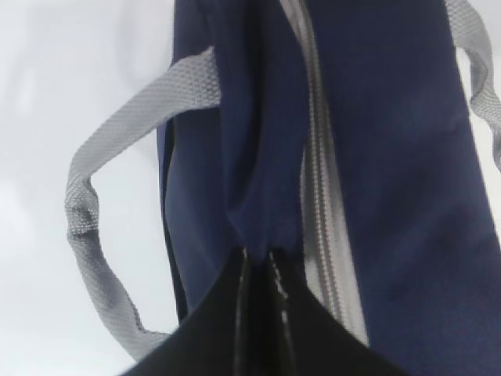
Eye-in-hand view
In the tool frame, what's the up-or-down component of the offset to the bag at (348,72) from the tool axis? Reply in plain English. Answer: Should be 58 millimeters up.
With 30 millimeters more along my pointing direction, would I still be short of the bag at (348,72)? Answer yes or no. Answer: yes
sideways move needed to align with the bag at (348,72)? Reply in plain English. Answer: Roughly 37 millimeters right for the bag at (348,72).
